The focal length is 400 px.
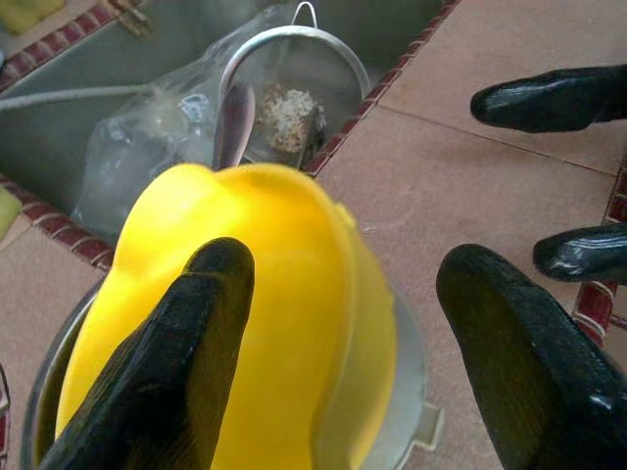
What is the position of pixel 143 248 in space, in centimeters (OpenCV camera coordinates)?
(-6.8, 0.6, 15.2)

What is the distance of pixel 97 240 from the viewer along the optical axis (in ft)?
0.803

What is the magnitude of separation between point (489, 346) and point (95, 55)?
0.483 m

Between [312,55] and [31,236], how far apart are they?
35.9cm

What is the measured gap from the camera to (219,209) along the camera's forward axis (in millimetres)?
147

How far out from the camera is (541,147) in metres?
0.230

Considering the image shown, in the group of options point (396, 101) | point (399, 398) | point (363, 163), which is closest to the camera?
point (399, 398)

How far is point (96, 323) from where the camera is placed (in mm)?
143

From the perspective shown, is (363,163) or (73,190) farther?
(73,190)

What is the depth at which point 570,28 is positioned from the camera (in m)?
0.289

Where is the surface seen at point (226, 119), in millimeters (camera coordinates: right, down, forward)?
(-48, -60, 207)

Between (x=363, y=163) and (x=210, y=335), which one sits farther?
(x=363, y=163)

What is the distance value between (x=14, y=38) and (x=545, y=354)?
52.5 centimetres

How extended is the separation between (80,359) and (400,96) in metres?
0.239

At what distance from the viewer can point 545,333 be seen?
0.205 ft

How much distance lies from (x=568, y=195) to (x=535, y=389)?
0.184 m

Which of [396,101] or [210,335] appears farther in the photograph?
[396,101]

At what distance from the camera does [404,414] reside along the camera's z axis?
123mm

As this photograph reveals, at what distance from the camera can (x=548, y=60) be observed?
27.3cm

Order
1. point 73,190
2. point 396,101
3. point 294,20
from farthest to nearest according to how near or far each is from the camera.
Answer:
1. point 294,20
2. point 73,190
3. point 396,101

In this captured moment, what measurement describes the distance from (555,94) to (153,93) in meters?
0.423

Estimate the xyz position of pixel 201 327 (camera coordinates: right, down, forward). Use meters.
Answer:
(-0.019, 0.016, 0.065)

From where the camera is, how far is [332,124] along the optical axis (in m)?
0.494
